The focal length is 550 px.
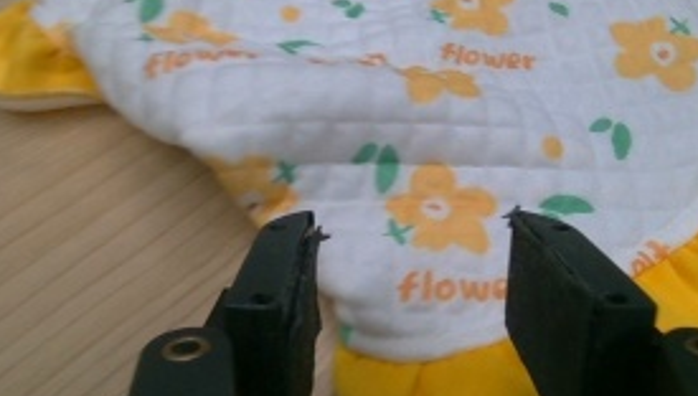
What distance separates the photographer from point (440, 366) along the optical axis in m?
0.128

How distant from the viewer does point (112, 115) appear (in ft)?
0.613

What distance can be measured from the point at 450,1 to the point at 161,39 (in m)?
0.099

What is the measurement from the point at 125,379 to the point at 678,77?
191mm

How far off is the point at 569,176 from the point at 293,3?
112mm

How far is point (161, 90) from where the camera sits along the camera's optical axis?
157 mm

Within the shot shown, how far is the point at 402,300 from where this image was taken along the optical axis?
0.438 ft

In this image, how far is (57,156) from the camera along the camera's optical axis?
0.176 m

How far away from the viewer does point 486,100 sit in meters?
0.164

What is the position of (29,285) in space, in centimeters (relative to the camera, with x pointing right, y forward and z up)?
(-8.7, 14.9, -2.4)

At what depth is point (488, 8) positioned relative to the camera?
0.196 meters

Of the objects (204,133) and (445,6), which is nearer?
(204,133)

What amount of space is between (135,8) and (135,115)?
4.4 cm

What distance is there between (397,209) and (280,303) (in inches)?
3.15

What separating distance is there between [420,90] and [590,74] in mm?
64

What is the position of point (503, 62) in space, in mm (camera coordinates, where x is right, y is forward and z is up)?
(51, 183, 44)

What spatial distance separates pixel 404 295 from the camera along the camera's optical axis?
13.4 centimetres

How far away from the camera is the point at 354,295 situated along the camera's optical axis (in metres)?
0.130

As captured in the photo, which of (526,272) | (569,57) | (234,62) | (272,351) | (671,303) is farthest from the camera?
(569,57)

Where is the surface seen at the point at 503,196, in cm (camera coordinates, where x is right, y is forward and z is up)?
(4.2, 15.0, 0.0)

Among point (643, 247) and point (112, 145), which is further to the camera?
point (112, 145)

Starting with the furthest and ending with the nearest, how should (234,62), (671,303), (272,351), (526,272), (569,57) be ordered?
1. (569,57)
2. (234,62)
3. (671,303)
4. (526,272)
5. (272,351)

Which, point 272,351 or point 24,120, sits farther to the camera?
point 24,120
